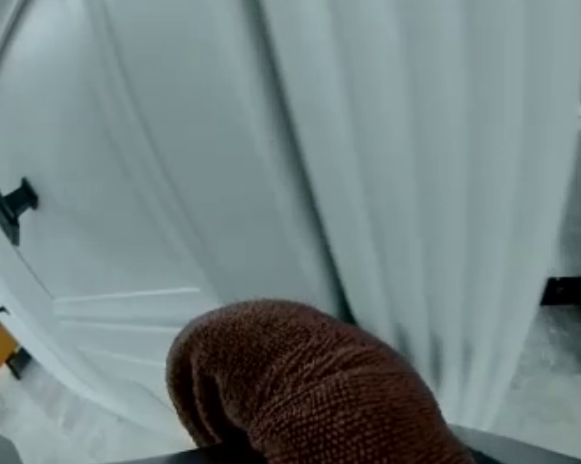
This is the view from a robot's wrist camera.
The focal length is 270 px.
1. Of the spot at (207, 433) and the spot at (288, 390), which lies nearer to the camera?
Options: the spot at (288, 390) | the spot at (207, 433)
the spot at (288, 390)
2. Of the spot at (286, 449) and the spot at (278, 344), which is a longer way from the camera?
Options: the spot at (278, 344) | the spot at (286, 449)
the spot at (278, 344)
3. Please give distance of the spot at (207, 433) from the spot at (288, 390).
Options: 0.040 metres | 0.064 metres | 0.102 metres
0.064 metres
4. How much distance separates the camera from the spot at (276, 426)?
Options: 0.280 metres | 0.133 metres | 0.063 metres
0.063 metres
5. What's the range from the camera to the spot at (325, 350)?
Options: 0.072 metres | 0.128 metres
0.072 metres
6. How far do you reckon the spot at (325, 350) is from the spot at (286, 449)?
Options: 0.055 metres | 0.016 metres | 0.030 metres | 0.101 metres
0.030 metres
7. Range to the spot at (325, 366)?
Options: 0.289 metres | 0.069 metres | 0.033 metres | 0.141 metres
0.069 metres
